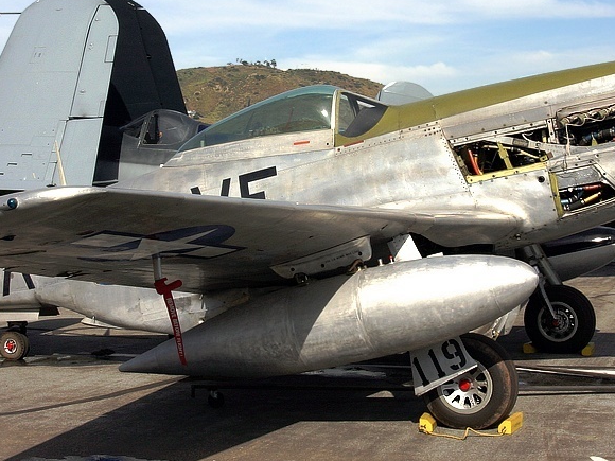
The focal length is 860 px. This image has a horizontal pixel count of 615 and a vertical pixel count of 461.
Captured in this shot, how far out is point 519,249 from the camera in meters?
7.87

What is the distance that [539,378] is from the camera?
24.7 feet

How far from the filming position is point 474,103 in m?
6.75

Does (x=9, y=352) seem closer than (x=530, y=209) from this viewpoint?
No

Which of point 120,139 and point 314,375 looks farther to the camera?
point 120,139

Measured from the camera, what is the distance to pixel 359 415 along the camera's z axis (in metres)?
6.67

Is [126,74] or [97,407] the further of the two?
[126,74]

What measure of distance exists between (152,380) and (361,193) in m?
3.08

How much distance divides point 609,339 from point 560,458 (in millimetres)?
4349

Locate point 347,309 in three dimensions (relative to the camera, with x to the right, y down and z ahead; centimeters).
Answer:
(26, 52, 573)

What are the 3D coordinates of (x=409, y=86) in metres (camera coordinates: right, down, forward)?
(1.29, -1.82, 10.80)

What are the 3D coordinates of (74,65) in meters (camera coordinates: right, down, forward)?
(-3.36, -2.39, 12.29)

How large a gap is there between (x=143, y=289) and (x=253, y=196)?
126 centimetres

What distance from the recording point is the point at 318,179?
682 centimetres

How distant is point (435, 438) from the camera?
19.6ft

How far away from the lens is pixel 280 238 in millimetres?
5442

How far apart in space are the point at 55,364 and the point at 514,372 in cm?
522

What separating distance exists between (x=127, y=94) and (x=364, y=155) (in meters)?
8.40

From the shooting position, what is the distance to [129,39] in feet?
46.0

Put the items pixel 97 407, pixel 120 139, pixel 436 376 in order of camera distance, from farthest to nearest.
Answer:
pixel 120 139
pixel 97 407
pixel 436 376

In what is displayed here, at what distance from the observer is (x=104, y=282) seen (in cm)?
597

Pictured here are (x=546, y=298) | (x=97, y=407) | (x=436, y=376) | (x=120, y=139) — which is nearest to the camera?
(x=436, y=376)

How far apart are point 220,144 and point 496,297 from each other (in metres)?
3.01
